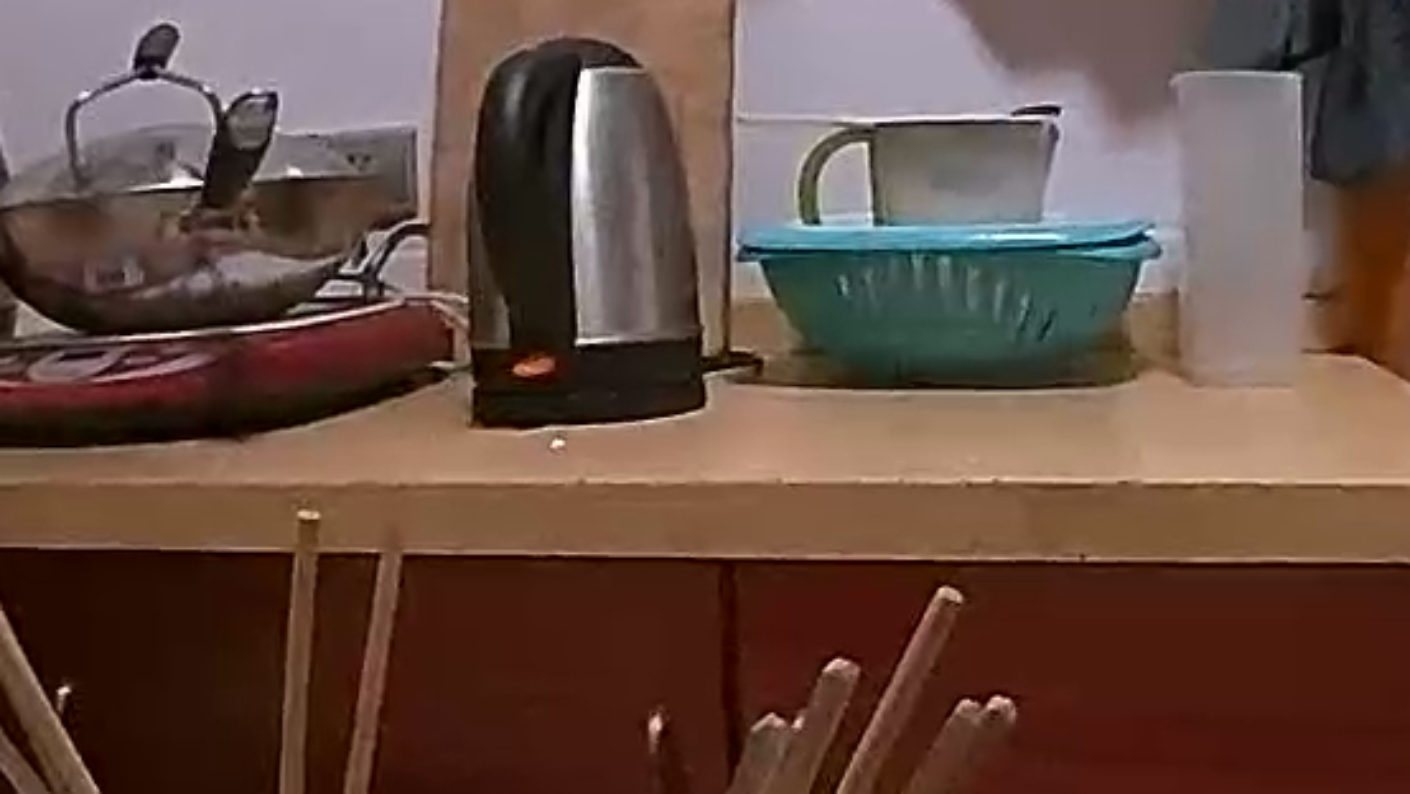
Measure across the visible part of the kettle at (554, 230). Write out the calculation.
Real size ≈ 13.9 cm
Opposite edges: (468, 236), (692, 222)
Apparent size = √((692 - 468)² + (236 - 222)²) = 224 px
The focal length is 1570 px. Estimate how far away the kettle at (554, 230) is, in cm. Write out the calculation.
Depth = focal length · real size / apparent size = 1570 · 13.9 / 224 = 97.4 cm
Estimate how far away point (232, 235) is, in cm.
100.9
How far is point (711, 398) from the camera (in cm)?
103.1
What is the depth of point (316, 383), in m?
1.01
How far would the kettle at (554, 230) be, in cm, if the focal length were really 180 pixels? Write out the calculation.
Depth = focal length · real size / apparent size = 180 · 13.9 / 224 = 11.2 cm
